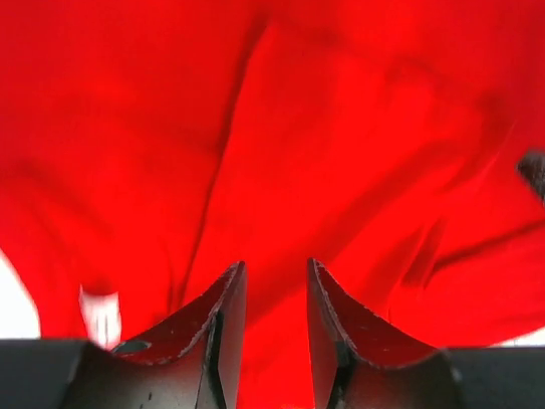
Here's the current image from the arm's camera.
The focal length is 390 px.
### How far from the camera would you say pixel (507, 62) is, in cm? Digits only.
23.0

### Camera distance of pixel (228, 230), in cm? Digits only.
21.8

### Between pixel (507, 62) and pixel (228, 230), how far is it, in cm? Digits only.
19.0

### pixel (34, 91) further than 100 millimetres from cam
Yes

